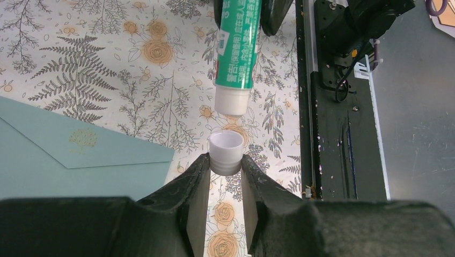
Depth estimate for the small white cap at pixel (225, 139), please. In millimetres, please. 133mm
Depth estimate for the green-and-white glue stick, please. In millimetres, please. 101mm
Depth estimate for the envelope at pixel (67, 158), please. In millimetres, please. 274mm
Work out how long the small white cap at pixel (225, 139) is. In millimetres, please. 27mm
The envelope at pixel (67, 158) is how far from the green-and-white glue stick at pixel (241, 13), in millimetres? 276mm
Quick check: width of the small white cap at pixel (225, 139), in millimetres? 19mm
